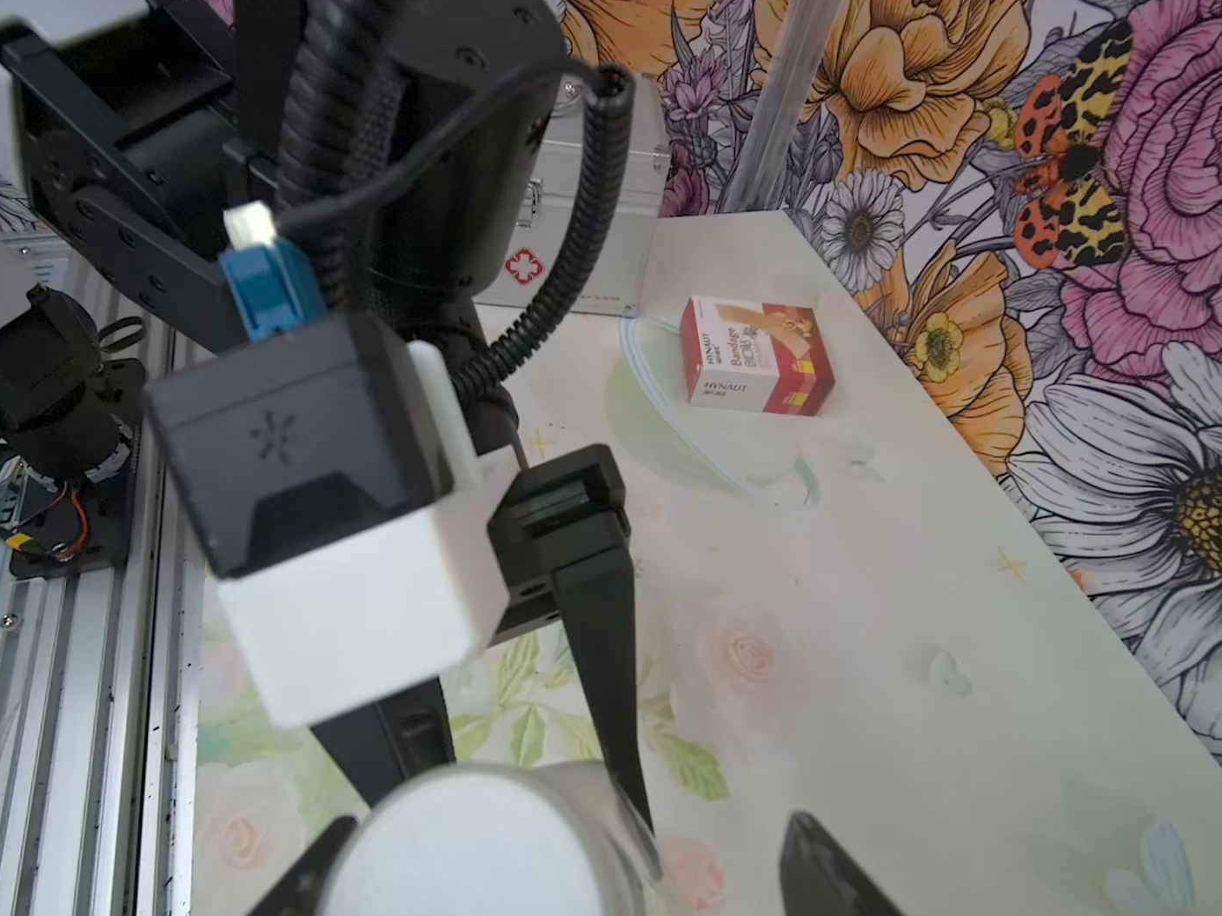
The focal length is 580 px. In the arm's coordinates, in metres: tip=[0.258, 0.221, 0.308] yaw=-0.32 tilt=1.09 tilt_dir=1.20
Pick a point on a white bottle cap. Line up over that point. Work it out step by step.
White bottle cap: at (467, 892)
Spot straight below the gripper: (576, 839)
Offset right in the image ≈ -0.015 m
Offset up in the image ≈ -0.008 m
Image right, in the arm's axes = (cos(yaw), sin(yaw)) = (cos(-0.32), sin(-0.32)) = (0.949, -0.315)
Image up, in the arm's axes = (-sin(yaw), cos(yaw)) = (0.315, 0.949)
Move = offset right · image right + offset up · image up = -0.015 · (0.949, -0.315) + (-0.008) · (0.315, 0.949) = (-0.017, -0.003) m
New position = tip + move = (0.258, 0.221) + (-0.017, -0.003) = (0.241, 0.218) m
Length of the move = √((-0.017)² + (-0.003)²) = 0.017 m
Already lined up (within 0.02 m)? 0.017 < 0.02, so yes
